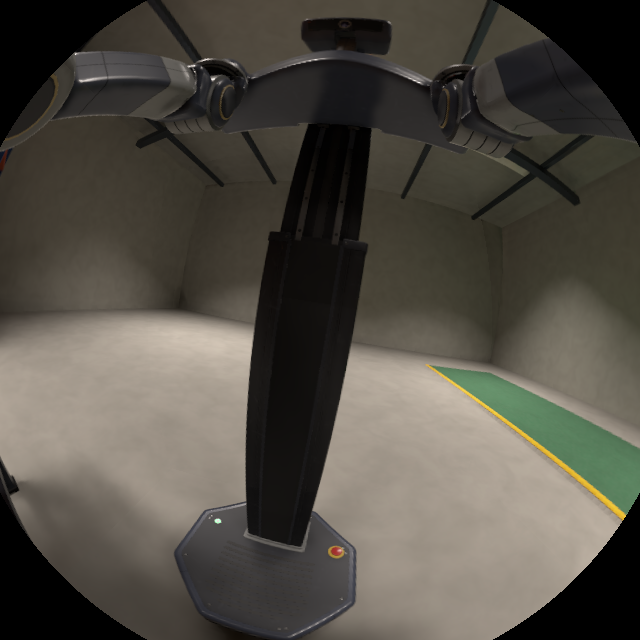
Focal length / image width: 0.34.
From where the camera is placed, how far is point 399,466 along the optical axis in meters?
1.141

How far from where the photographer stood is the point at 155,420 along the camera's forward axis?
1.090 m

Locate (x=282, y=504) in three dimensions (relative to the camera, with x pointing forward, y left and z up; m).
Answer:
(0.366, 0.084, -0.415)

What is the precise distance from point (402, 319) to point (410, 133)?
671.3 cm

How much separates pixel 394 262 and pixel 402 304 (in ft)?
4.423

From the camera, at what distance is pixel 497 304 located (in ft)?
20.018

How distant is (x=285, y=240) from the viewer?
1.090ft

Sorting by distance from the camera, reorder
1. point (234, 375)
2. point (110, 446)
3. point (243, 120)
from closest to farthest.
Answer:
1. point (243, 120)
2. point (110, 446)
3. point (234, 375)

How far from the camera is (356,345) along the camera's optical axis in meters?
6.011

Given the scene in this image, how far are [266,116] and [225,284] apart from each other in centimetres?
757.9

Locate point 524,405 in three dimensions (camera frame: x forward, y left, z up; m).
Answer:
(2.126, -3.133, -1.310)

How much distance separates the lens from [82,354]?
142.5cm

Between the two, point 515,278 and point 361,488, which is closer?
point 361,488

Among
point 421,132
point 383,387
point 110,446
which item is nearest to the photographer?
point 421,132

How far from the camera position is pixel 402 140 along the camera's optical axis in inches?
146.14

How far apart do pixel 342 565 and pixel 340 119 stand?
1.058 m

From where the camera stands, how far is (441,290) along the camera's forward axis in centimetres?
634.6

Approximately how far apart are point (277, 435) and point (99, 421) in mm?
1487

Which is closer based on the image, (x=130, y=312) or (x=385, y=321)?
(x=130, y=312)

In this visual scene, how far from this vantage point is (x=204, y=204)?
7085 mm

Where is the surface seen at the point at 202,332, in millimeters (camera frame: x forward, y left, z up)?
(4133, 2459, -262)

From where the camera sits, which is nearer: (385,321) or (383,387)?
(383,387)

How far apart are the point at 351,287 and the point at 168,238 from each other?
8.296 meters
